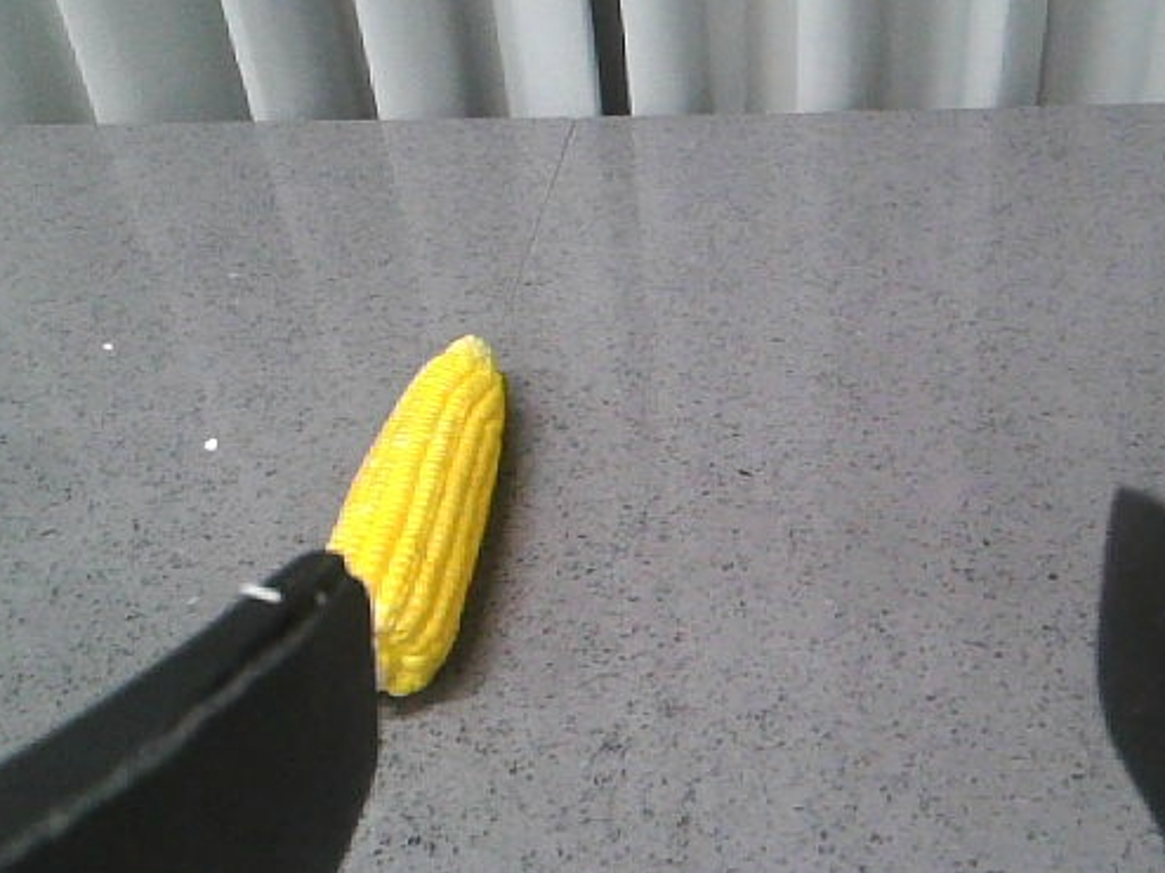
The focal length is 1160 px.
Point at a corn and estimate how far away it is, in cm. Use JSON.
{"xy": [411, 522], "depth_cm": 39.3}
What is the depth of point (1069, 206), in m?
0.658
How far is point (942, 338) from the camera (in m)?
0.554
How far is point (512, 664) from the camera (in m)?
0.400
